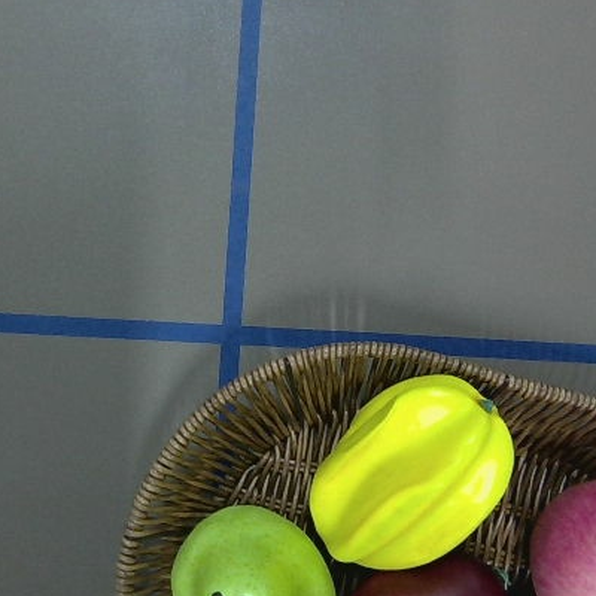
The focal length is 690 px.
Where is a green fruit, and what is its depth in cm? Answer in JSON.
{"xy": [251, 581], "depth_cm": 29.0}
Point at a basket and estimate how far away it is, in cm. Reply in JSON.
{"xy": [251, 447], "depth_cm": 33.9}
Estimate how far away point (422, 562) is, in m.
0.296
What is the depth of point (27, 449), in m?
0.355
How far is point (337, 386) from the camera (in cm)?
32.8
